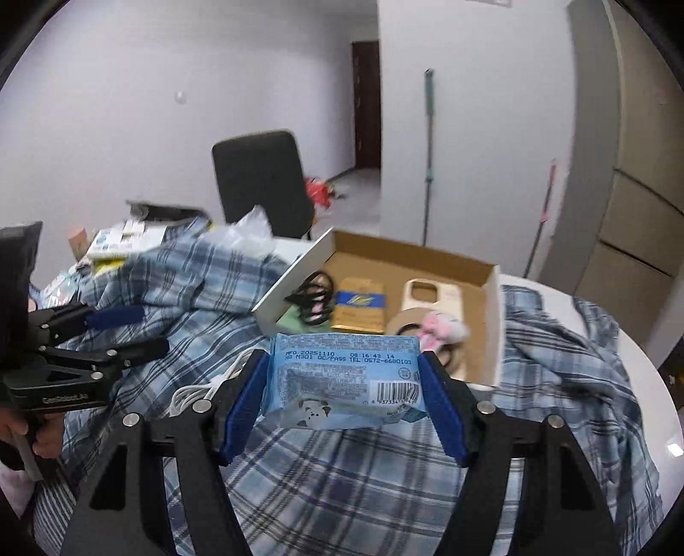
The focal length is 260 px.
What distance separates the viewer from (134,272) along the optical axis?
0.28 meters

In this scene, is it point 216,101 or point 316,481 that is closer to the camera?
point 316,481

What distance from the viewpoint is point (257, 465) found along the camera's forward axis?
16.7cm

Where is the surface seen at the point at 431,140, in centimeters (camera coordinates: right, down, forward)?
(42.3, -67.7, 104.3)

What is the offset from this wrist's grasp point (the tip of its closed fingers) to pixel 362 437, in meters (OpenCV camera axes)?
(0.017, 0.087, 0.059)

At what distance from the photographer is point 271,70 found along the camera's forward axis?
5.725 ft

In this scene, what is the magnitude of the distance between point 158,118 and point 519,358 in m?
1.93

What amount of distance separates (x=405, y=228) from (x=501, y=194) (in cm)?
55.4

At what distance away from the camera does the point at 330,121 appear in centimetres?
290.1

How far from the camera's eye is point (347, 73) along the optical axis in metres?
2.84

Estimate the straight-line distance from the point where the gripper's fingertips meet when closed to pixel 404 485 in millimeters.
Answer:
126

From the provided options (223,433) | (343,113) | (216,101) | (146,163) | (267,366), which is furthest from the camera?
(343,113)

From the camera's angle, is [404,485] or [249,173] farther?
[249,173]

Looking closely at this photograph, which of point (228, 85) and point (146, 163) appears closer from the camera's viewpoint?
point (146, 163)

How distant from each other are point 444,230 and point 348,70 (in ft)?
10.60

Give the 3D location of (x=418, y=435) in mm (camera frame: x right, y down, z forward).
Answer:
(65, 124, 187)

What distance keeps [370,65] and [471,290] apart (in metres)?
4.02

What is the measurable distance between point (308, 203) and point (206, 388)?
1089 mm

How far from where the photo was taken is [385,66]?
0.90 m

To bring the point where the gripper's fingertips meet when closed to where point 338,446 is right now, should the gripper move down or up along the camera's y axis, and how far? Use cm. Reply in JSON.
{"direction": "down", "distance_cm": 9.2}

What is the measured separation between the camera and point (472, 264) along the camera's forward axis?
1.012 ft

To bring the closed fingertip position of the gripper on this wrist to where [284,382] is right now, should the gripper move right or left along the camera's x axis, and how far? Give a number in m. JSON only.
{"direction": "left", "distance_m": 0.024}

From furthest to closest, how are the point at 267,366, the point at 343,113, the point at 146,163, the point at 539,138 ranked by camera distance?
the point at 343,113
the point at 146,163
the point at 539,138
the point at 267,366

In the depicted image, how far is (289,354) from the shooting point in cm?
10.8

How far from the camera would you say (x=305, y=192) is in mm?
1119

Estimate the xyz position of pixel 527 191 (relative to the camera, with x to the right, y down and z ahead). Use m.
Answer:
(0.884, -0.444, 0.952)

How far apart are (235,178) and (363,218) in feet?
5.14
